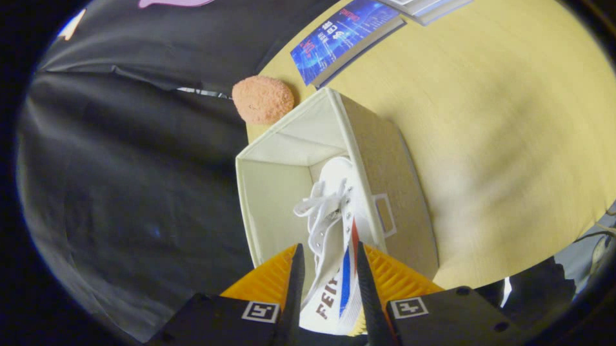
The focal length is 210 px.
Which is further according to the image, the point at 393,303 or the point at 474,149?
the point at 474,149

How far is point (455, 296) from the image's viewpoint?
58 mm

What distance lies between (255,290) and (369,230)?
0.324 ft

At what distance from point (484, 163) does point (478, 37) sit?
0.253 metres

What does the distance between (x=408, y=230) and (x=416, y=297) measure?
0.139 m

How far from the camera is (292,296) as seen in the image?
0.084 m

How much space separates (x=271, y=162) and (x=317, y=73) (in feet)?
0.762

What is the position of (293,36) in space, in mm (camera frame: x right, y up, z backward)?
(-69, 559, -607)

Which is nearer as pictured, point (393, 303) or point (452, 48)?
point (393, 303)

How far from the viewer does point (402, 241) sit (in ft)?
0.564

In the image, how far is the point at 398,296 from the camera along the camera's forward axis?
7.6 cm

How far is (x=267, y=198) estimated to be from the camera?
1.048 ft

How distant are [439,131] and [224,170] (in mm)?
652

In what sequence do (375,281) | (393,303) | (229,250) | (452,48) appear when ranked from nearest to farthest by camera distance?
(393,303) → (375,281) → (452,48) → (229,250)

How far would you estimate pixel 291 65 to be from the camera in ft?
1.679

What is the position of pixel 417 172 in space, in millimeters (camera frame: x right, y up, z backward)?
(164, 0, -290)

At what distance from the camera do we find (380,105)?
1.102 feet

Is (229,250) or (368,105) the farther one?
(229,250)

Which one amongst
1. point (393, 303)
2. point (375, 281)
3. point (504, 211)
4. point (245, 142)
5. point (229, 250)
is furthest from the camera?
point (245, 142)

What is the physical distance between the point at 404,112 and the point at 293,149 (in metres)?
0.191

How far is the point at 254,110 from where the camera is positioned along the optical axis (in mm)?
465

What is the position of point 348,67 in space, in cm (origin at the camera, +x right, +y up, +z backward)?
(7.8, 24.7, -37.7)

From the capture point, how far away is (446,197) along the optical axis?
0.255m
